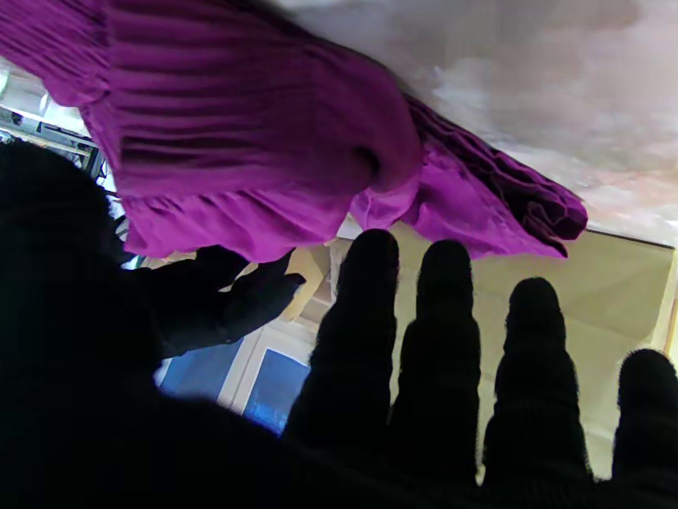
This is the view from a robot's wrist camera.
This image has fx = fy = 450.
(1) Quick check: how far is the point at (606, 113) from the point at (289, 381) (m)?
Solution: Estimated: 0.883 m.
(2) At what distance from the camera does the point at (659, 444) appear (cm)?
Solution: Approximately 9.7 cm.
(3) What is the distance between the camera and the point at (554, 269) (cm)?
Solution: 26.4 cm.
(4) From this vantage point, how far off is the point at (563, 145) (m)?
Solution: Roughly 0.141 m.
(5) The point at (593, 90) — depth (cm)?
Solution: The camera is 9.9 cm from the point at (593, 90).
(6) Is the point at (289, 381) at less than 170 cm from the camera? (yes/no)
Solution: Yes
